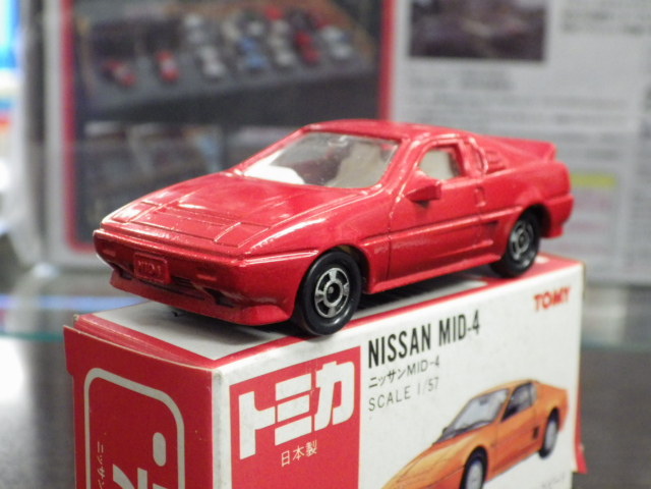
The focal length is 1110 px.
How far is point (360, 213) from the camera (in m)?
0.15
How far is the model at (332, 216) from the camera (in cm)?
16.0
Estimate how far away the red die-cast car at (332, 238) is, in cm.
16.0
